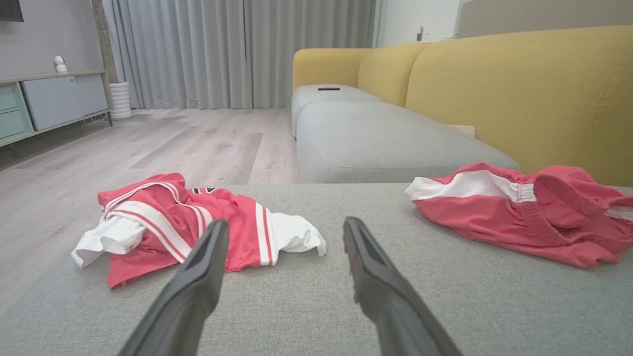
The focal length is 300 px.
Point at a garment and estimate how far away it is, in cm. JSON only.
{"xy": [549, 214], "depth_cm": 32.9}
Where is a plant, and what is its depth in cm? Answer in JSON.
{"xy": [102, 25], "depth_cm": 290.8}
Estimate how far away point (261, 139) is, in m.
2.373
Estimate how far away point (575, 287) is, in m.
0.281
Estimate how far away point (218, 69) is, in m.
3.686
